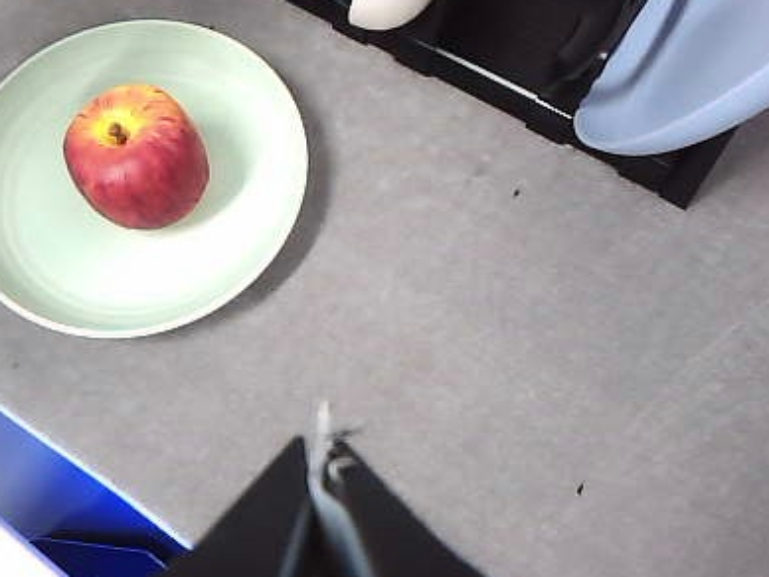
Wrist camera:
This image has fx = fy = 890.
[request] Claim one: the plate at (236, 192) is bigger than the apple. Claim two: the apple is bigger than the plate at (236, 192). Which claim is false, claim one or claim two?
[reply] Claim two.
[request] Compared with the apple, is the plate at (236, 192) the object that calls for a wider grip from the robot hand?
[reply] Yes.
